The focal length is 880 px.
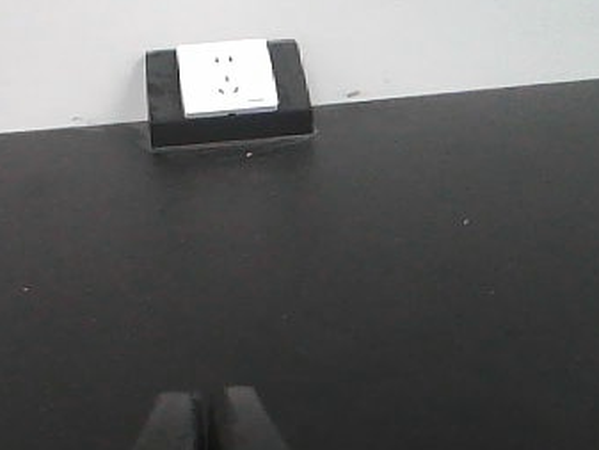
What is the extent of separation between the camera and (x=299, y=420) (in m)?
0.406

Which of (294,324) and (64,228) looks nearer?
(294,324)

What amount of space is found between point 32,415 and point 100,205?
263 millimetres

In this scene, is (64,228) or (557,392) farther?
(64,228)

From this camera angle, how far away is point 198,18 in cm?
81.4

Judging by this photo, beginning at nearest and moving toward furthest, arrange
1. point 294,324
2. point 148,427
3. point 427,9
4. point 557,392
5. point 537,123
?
1. point 148,427
2. point 557,392
3. point 294,324
4. point 537,123
5. point 427,9

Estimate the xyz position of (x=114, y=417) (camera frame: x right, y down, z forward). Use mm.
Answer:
(-88, 92, 410)

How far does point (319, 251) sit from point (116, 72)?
354 mm

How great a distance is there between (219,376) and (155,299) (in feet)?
0.303

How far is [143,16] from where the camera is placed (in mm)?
804

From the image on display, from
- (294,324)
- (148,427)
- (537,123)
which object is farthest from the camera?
(537,123)

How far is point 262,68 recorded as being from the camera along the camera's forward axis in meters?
0.795

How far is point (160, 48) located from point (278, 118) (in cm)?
14.2

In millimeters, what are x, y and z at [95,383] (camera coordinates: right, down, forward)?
(-103, 80, 435)

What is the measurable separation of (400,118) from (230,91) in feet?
0.520

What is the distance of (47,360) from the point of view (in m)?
0.454

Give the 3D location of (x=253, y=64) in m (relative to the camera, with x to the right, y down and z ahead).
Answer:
(-0.042, -0.146, 0.797)

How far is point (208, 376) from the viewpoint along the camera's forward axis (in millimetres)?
439

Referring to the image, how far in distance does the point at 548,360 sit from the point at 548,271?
99 mm

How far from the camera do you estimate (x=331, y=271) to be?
543 millimetres

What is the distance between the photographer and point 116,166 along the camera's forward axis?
72.2 cm

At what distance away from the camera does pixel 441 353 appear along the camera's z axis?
458 mm

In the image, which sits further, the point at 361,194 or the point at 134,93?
the point at 134,93
